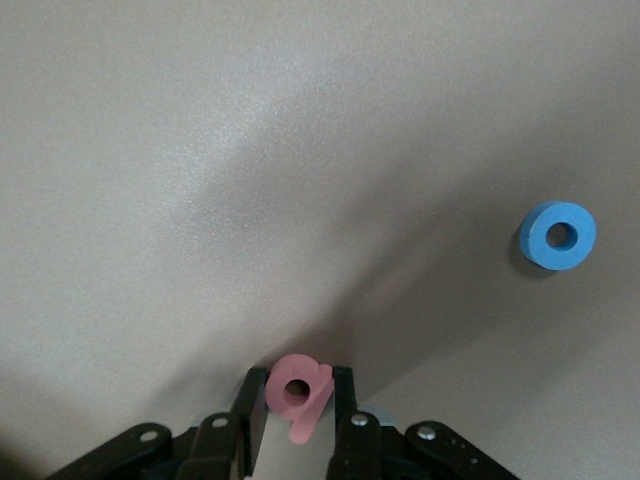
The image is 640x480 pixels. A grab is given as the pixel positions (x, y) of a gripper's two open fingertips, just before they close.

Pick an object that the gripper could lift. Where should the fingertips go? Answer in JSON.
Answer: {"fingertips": [[532, 294], [575, 173]]}

